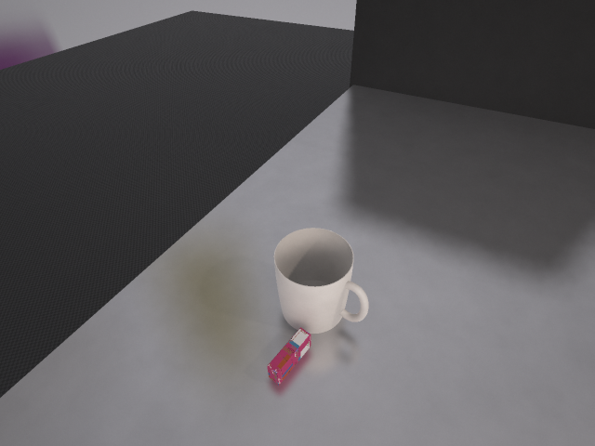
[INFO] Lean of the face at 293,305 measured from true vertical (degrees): 2
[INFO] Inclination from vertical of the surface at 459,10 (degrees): 0
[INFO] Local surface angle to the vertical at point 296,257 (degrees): 2
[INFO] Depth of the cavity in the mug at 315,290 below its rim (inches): 4.1
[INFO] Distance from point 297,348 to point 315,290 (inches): 3.2
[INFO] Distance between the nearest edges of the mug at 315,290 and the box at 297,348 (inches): 0.4
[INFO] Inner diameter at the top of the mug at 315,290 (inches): 3.8
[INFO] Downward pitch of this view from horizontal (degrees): 42
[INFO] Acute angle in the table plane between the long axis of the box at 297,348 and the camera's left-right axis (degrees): 52
